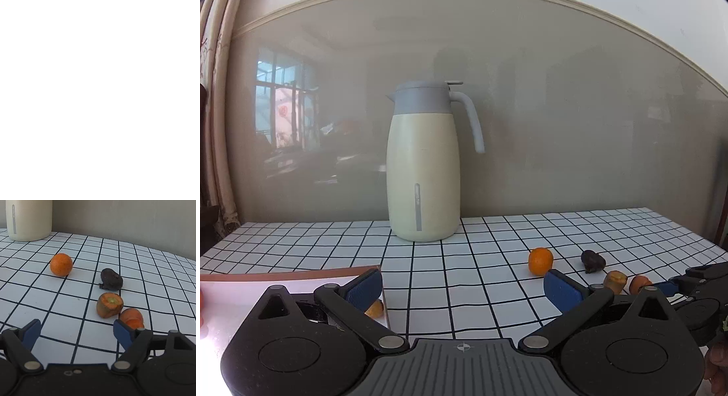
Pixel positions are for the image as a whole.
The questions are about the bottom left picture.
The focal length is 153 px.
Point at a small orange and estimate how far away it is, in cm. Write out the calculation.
Location: (61, 265)
Edges: (54, 274), (68, 255)
Size in the image = sqrt((68 - 54)^2 + (274 - 255)^2) = 24 px
Real size: about 4.0 cm
Depth = focal length * real size / size in the image = 153 * 4.0 / 24 = 25.5 cm
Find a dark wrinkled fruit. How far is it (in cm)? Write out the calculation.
Location: (111, 279)
Edges: (100, 277), (123, 282)
Size in the image = sqrt((123 - 100)^2 + (282 - 277)^2) = 24 px
Real size: about 3.7 cm
Depth = focal length * real size / size in the image = 153 * 3.7 / 24 = 23.6 cm
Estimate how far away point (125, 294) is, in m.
0.24
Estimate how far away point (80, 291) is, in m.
0.24
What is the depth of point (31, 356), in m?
0.06
